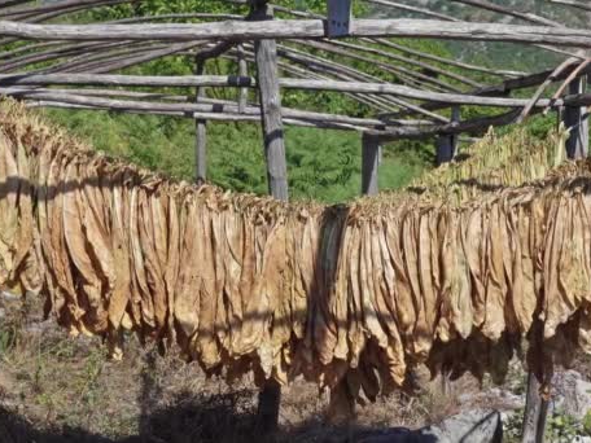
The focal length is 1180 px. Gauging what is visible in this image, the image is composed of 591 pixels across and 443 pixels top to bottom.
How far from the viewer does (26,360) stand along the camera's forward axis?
878 centimetres

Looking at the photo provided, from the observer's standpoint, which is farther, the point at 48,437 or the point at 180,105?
the point at 180,105

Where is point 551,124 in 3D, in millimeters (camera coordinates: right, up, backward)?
(2791, 1053, -12875)

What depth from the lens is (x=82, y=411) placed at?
7.84 m

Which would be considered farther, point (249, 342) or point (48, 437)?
point (48, 437)

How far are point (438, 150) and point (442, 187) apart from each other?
408 cm

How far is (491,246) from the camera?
3617mm

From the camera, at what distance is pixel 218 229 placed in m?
3.70

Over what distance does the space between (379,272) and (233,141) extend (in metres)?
9.72

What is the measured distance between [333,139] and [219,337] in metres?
8.85

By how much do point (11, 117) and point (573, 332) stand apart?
1.88 metres

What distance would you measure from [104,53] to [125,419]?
2.47 m

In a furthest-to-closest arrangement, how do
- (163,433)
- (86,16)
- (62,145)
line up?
(86,16) → (163,433) → (62,145)

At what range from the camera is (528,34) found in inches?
158

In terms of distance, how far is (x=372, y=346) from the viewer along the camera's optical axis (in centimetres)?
375

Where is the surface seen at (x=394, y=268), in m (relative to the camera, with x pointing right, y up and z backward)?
(0.31, -0.15, -3.64)

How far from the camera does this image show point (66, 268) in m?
3.61

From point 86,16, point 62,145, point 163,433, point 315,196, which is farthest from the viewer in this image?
point 86,16

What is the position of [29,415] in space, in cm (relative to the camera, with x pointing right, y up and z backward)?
(-175, -128, -777)

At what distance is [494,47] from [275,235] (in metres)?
19.5

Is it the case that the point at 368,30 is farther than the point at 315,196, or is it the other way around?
the point at 315,196

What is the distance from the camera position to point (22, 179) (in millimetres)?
3598

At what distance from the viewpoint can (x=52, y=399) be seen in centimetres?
806
